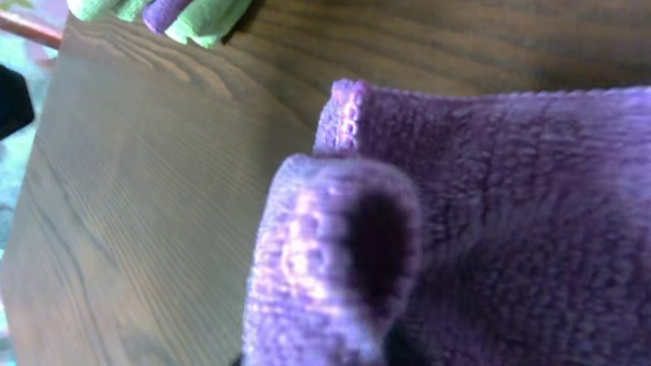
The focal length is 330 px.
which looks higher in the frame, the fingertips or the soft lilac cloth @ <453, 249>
the soft lilac cloth @ <453, 249>
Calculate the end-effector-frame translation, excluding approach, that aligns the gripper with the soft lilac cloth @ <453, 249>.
right 35 millimeters, up 18 millimeters
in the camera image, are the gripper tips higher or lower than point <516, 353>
higher
